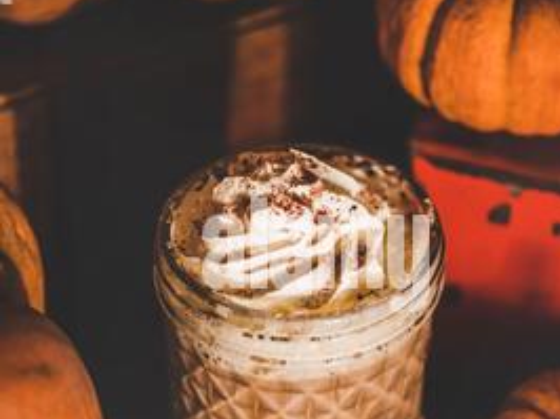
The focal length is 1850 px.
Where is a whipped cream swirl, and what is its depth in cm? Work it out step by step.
Location: (295, 234)
Opposite edges: (203, 230), (384, 238)
Apparent size = √((384 - 203)² + (238 - 230)²) = 181 px
Actual size ≈ 4.5 cm
Distance = focal length · actual size / apparent size = 1850 · 4.5 / 181 = 46.0 cm
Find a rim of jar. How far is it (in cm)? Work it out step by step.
Location: (295, 323)
Opposite edges: (154, 276), (443, 278)
Apparent size = √((443 - 154)² + (278 - 276)²) = 289 px
Actual size ≈ 7.1 cm
Distance = focal length · actual size / apparent size = 1850 · 7.1 / 289 = 45.4 cm
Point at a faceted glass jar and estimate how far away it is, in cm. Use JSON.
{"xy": [300, 413], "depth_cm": 47.2}
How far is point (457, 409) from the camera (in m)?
0.57
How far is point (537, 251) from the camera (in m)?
0.53
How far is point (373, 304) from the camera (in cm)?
45.1
